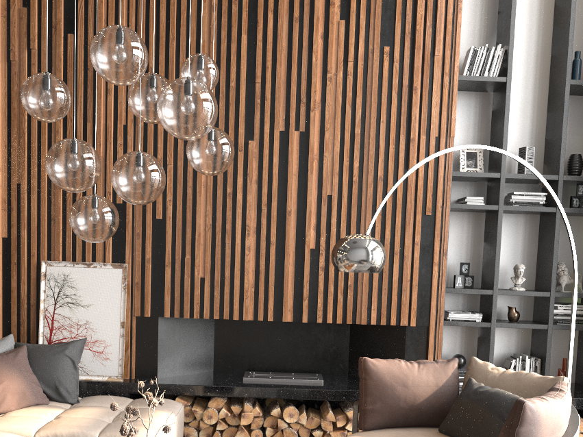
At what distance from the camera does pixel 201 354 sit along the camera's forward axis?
5.41m

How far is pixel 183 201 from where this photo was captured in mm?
5148

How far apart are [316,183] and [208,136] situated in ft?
7.49

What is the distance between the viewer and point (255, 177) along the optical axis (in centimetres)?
516

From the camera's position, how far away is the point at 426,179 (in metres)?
5.19

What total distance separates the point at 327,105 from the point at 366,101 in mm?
325

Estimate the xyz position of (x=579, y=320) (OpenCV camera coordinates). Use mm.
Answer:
(2608, 917, 5369)

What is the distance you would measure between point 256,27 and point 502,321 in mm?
3350

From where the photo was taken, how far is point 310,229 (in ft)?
16.8

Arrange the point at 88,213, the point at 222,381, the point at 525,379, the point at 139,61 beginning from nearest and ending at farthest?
the point at 139,61, the point at 88,213, the point at 525,379, the point at 222,381

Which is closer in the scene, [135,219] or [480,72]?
[135,219]

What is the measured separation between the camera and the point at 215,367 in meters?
5.51

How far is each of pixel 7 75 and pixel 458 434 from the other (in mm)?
4540

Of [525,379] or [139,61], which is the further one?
[525,379]

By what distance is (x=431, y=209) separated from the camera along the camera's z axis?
5158 mm

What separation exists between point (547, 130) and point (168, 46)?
345 centimetres

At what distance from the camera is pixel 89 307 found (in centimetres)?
501

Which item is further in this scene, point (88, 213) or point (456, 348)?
point (456, 348)

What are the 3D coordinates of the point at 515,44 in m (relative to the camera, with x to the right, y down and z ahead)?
(2.04, -1.57, 5.76)

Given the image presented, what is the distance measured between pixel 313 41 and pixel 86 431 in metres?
3.52

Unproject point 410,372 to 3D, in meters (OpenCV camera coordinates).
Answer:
(0.83, 1.07, 4.06)

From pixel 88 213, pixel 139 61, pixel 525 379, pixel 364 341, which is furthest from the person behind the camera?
pixel 364 341

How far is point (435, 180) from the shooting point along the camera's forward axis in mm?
5189
